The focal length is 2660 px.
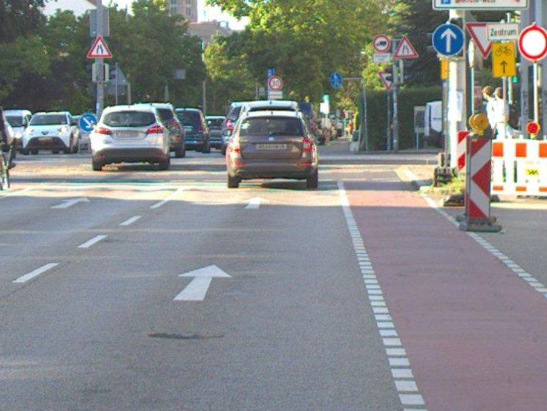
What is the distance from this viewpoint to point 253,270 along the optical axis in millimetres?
25120

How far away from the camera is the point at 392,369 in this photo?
15.7m

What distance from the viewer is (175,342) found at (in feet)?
56.9

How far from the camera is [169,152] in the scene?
60.7m

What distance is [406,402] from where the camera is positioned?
13884 millimetres

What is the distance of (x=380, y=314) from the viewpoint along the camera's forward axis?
1989 centimetres

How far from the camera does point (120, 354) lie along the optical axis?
1657cm
